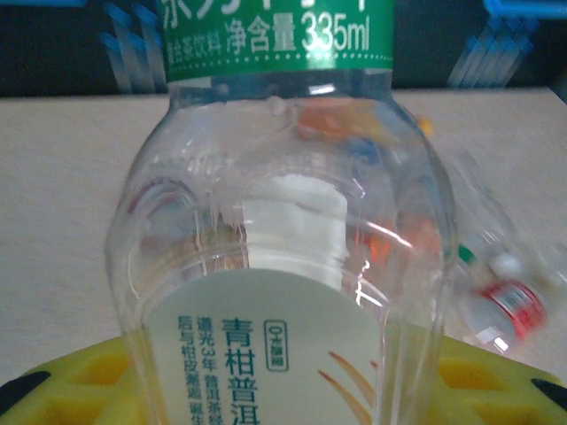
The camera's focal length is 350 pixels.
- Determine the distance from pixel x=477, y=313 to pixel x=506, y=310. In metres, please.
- Somewhere around 0.029 m.
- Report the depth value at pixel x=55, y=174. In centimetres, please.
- It's 45.3 cm away.
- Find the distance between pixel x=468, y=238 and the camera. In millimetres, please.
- 412 mm or so.
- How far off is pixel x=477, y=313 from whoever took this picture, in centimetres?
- It's about 36.0 cm away.
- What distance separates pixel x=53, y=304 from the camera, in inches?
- Around 14.0 in.
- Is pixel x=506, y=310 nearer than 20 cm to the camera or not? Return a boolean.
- False
